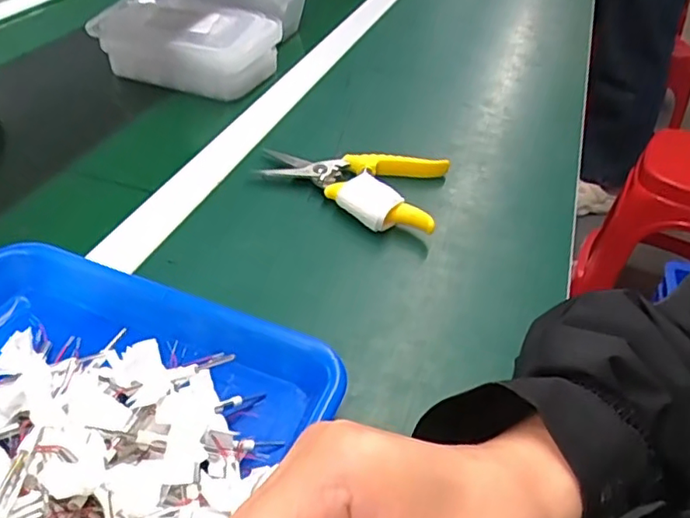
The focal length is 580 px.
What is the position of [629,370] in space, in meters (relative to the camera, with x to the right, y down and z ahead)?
(0.131, 0.051, 0.267)

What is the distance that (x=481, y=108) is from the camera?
0.654 meters

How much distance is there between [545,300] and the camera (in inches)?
16.19

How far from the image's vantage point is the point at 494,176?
54.6 centimetres

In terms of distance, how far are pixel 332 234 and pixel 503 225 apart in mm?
144

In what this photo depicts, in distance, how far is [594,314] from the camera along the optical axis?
32.1 centimetres

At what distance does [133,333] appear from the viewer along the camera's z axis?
369 millimetres

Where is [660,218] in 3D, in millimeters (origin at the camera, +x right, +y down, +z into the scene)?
(632, -82, 1160)

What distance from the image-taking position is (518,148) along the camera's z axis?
595mm

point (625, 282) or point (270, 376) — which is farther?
point (625, 282)

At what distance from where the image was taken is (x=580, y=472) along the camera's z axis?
0.207 m

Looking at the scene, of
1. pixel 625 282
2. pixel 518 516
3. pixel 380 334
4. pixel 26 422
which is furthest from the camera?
pixel 625 282

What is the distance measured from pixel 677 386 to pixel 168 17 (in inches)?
23.72

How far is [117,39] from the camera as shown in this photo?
62.4cm

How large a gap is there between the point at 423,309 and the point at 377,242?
8.0 cm

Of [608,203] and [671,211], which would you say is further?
[608,203]

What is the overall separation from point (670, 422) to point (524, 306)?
0.155 m

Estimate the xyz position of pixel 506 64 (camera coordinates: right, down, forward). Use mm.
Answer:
(211, -254, 759)

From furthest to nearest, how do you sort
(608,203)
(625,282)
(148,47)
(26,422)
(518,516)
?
(608,203) → (625,282) → (148,47) → (26,422) → (518,516)

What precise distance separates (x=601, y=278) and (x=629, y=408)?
3.663ft

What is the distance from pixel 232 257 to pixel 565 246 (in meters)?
0.265

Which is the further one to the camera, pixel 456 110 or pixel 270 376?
pixel 456 110

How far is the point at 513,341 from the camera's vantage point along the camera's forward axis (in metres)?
0.384
